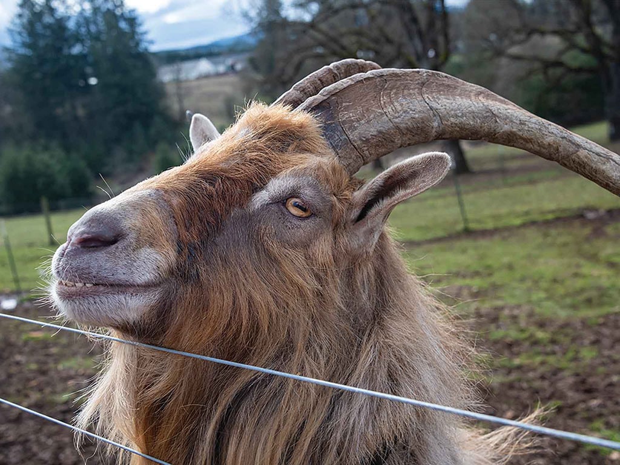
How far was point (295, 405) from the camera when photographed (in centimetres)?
234

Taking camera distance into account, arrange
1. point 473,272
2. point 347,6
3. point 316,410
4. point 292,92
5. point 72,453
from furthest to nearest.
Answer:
point 347,6 → point 473,272 → point 72,453 → point 292,92 → point 316,410

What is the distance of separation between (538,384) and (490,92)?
392 centimetres

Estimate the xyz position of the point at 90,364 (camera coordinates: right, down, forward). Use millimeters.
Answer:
(-2819, 1699, 7008)

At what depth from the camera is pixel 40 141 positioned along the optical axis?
4378 centimetres

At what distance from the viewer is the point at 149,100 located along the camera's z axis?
45094mm

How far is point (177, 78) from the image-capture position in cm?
5088

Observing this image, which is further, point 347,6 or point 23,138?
point 23,138

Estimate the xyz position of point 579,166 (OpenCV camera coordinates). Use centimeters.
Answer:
(119, -29, 241)

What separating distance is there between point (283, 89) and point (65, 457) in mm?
19130

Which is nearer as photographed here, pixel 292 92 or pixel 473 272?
pixel 292 92

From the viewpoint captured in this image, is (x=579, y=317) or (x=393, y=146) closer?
(x=393, y=146)

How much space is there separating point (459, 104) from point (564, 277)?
23.4ft

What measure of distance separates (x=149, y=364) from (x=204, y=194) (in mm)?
810

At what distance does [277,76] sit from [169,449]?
2012 centimetres

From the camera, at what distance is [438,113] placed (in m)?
2.47

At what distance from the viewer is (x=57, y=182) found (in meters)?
34.6

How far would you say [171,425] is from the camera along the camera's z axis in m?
2.46

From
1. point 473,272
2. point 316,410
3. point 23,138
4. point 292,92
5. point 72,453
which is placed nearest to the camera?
point 316,410

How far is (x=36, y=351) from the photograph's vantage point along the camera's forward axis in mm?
7719

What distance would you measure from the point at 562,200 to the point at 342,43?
11000 mm

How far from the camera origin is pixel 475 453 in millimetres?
3008

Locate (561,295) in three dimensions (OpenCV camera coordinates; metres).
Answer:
(3.64, 0.91, 7.90)
